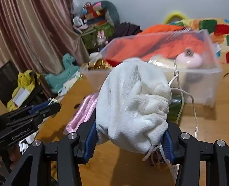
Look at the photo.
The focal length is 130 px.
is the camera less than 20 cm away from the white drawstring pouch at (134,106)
Yes
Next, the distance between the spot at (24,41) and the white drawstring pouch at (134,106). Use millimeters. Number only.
1846
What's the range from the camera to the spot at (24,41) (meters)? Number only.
1.285
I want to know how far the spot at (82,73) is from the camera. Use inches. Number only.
10.2
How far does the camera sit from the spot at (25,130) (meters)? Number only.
0.140
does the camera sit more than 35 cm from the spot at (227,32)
Yes
